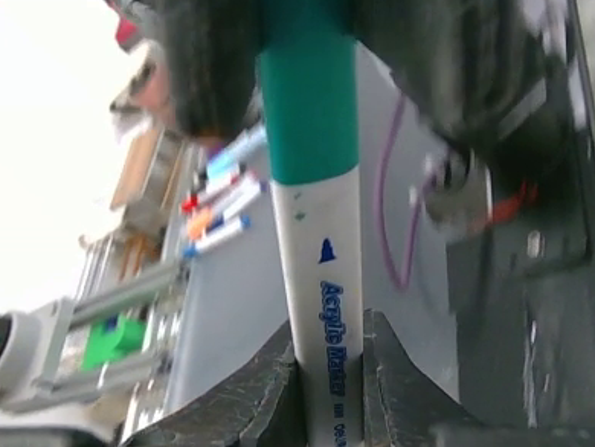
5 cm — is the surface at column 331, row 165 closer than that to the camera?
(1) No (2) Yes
1
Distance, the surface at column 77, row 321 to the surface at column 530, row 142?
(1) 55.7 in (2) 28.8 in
2
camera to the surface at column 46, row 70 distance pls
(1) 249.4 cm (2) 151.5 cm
1
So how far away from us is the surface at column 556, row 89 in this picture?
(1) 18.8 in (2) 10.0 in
1
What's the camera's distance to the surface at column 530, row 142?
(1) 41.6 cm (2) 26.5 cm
1
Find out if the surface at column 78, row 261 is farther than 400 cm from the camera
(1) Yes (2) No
2
